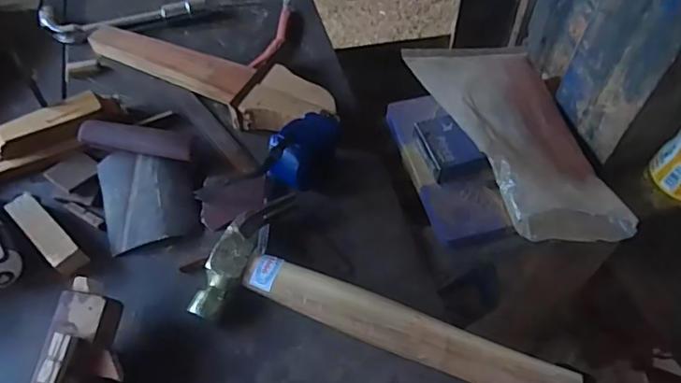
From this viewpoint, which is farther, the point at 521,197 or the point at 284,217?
the point at 284,217

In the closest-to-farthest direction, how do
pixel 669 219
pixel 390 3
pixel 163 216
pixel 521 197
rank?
pixel 521 197, pixel 163 216, pixel 669 219, pixel 390 3

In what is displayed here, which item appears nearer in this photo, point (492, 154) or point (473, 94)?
point (492, 154)

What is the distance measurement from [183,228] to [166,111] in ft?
0.468

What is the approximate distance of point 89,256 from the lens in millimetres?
456

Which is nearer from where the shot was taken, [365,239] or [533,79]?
[365,239]

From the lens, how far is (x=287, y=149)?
0.447 meters

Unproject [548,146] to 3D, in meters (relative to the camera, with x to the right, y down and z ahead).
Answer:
(0.190, -0.041, 0.484)

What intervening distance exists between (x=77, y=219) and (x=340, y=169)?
0.789ft

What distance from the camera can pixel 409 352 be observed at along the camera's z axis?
15.71 inches

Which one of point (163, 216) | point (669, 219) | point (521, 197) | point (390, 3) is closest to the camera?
point (521, 197)

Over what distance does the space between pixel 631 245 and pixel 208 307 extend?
62.1 centimetres

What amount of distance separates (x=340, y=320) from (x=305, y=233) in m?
0.097

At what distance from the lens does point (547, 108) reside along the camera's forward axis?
0.526 metres

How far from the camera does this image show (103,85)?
1.917 ft

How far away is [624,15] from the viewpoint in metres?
0.437

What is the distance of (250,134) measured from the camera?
0.542 m

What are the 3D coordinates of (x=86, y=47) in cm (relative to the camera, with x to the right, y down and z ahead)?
(-29.6, -16.8, 61.9)

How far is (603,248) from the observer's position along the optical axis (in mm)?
704

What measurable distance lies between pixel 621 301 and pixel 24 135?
0.798 metres

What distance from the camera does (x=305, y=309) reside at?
0.412m

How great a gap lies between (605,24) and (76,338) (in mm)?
487

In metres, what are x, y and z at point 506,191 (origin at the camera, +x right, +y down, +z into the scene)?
(0.126, 0.000, 0.404)
